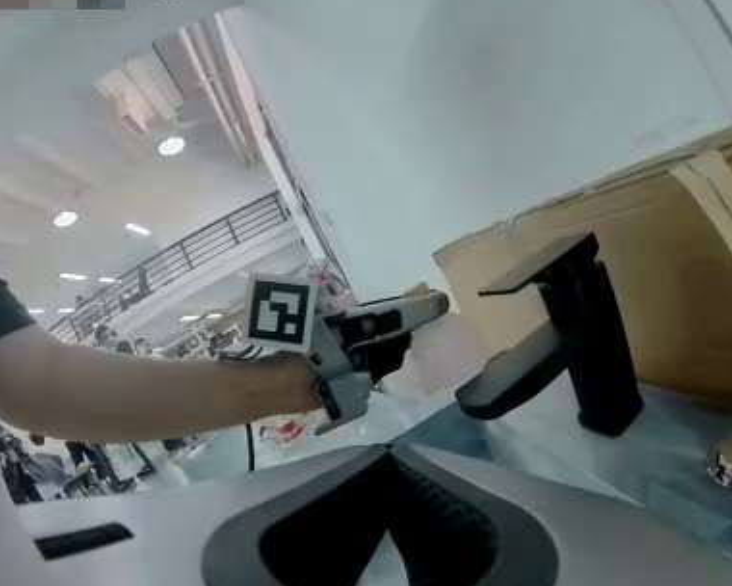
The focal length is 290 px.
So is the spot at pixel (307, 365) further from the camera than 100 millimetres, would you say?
yes
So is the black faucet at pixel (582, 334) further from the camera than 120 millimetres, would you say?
yes
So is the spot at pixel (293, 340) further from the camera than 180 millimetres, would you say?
yes
